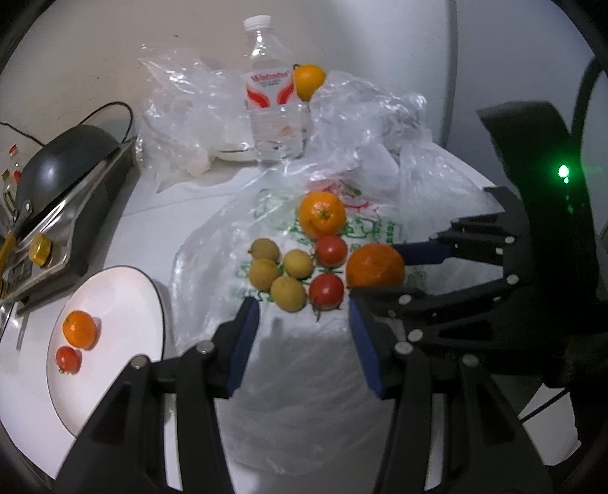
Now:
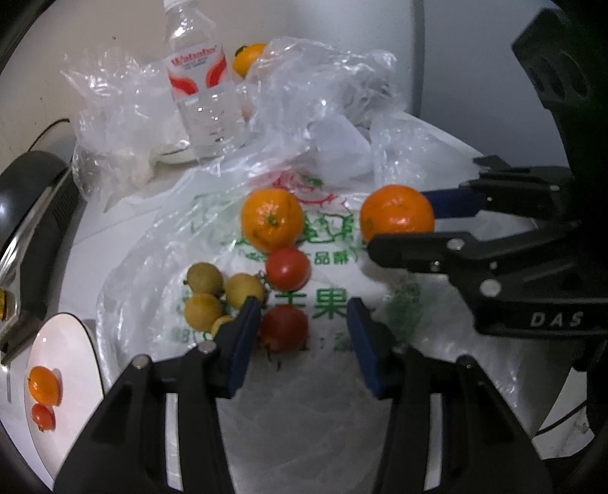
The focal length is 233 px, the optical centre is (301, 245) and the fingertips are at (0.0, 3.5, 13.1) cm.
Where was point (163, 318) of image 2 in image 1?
[225, 277]
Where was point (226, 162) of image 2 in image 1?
[291, 167]
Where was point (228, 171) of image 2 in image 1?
[293, 174]
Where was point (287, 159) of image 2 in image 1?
[339, 172]
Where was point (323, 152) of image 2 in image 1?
[364, 170]
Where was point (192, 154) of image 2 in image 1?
[252, 155]
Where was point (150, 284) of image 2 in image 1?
[217, 251]
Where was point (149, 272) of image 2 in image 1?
[217, 242]
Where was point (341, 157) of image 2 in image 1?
[376, 176]
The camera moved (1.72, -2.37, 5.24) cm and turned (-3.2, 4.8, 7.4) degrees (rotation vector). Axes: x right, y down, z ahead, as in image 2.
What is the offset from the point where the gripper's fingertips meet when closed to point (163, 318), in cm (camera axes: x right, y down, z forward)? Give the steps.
In image 1: (225, 277)
Lens distortion: too large to triangulate
Depth ≈ 13.5 cm
Right of the camera ≈ -9.6 cm
Down from the camera ≈ 5.0 cm
From the fingertips = (right, down, depth) - fingertips = (-9.6, 5.0, 13.5) - (0.0, 3.5, 13.1) = (-9.6, 1.5, 0.4) cm
Would closing now pinch that exact spot? no
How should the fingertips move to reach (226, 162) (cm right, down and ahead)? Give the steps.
In image 1: (291, 167)
Lens distortion: too large to triangulate
Depth ≈ 15.6 cm
Right of the camera ≈ -5.5 cm
Down from the camera ≈ -6.0 cm
From the fingertips = (right, down, depth) - fingertips = (-5.5, -6.0, 15.6) - (0.0, 3.5, 13.1) = (-5.5, -9.5, 2.5) cm
Would closing now pinch that exact spot? no
